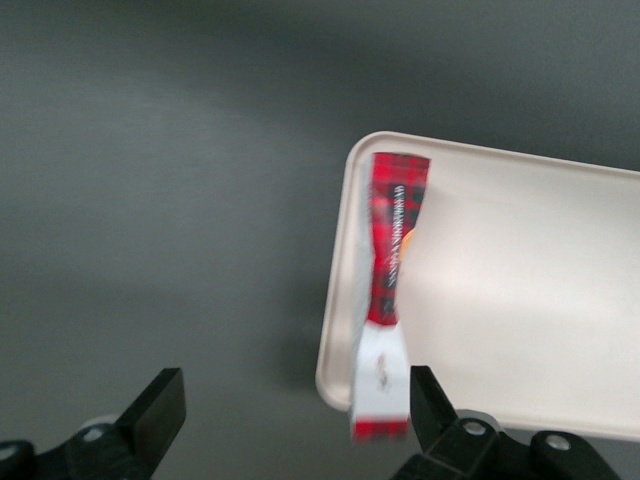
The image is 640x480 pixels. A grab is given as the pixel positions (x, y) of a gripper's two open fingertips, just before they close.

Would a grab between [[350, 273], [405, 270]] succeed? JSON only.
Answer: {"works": true}

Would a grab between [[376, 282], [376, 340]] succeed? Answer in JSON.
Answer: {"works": false, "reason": "too_narrow"}

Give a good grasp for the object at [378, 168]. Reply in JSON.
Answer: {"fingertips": [[348, 291], [405, 294]]}

